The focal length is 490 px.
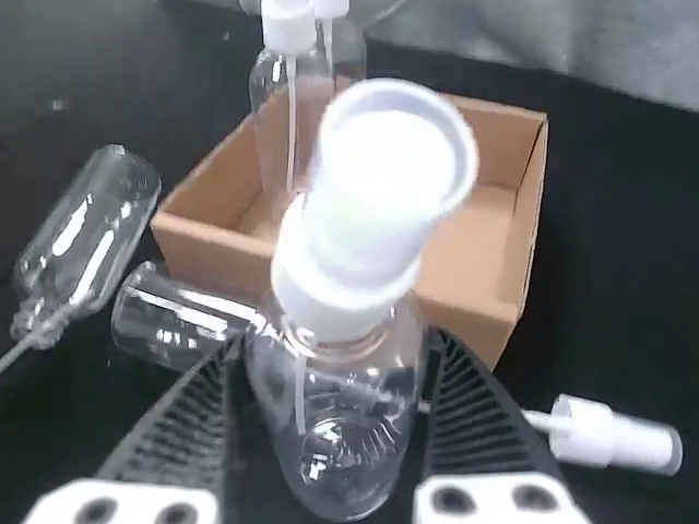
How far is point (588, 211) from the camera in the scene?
29.3cm

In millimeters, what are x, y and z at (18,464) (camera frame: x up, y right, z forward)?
(-84, -131, 199)

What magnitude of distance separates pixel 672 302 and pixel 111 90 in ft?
1.349

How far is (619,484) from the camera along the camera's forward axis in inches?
7.51

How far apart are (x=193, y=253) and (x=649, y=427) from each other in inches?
8.12

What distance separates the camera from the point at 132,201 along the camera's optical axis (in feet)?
0.885

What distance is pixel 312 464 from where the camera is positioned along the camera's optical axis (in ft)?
0.409

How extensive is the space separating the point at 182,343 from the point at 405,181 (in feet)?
0.560

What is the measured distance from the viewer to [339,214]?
7.1cm

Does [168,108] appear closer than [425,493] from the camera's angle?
No

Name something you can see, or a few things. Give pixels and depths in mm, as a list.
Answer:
- box [220, 234]: 217 mm

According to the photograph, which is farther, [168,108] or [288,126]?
[168,108]

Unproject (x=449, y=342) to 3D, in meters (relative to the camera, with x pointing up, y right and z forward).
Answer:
(-0.021, 0.026, 0.120)

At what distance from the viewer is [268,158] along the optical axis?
0.878ft

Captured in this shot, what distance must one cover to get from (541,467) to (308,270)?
0.051 metres

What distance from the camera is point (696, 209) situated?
0.291 metres

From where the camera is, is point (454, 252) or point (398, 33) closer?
point (454, 252)

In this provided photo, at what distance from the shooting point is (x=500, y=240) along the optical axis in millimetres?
277
